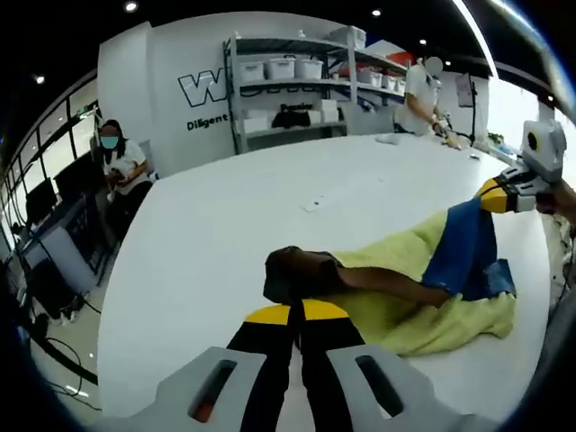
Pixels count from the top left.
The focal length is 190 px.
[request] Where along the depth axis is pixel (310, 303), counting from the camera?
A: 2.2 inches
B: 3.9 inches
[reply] B
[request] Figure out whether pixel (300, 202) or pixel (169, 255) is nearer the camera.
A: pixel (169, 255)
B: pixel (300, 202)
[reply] A
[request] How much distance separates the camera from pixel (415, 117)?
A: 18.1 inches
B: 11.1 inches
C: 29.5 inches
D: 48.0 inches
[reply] D
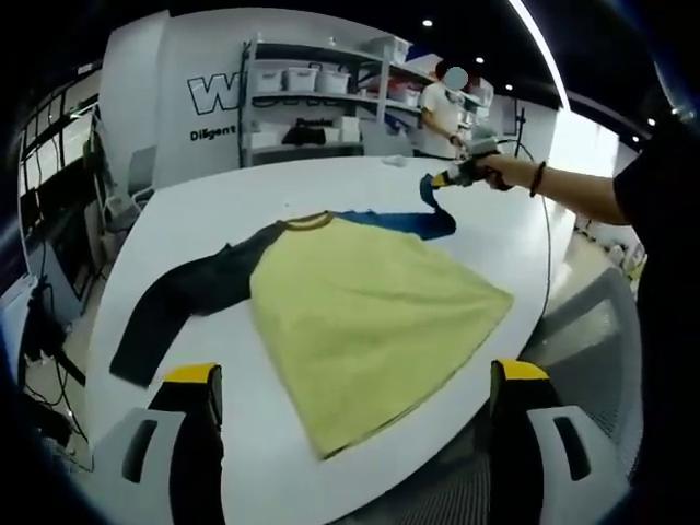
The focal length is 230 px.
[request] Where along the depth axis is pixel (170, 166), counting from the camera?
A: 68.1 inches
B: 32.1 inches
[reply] A
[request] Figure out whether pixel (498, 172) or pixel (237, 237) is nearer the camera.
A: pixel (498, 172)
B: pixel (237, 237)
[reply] A
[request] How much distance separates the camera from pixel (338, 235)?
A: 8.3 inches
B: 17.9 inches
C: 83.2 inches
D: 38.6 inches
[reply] B
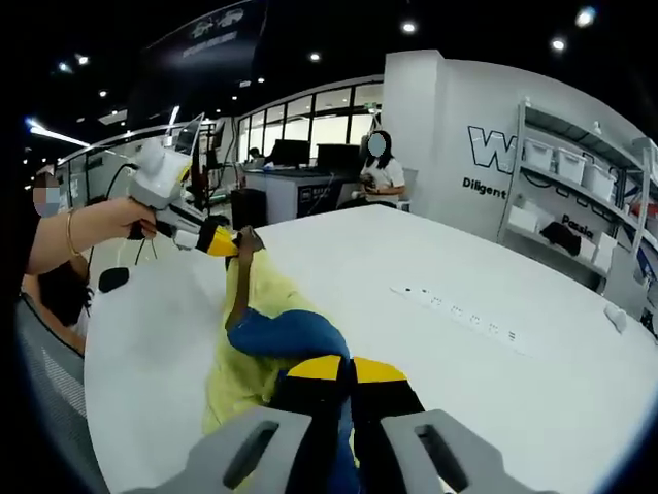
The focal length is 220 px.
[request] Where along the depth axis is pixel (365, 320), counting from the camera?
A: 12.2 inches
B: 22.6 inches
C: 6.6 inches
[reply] A
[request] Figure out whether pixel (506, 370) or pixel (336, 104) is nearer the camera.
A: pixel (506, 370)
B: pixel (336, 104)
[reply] A
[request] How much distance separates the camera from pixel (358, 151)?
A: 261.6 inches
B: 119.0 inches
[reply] B
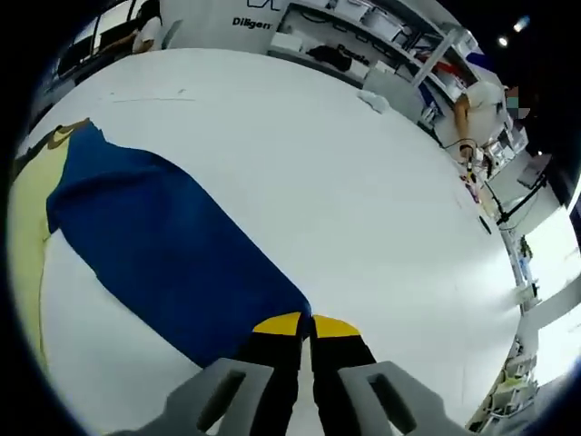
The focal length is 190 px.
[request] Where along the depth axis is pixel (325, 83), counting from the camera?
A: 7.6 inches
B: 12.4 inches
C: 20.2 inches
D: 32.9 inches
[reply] C
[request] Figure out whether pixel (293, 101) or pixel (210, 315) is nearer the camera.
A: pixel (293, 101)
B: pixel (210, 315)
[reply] B
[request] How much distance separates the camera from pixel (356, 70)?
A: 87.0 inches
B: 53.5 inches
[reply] B
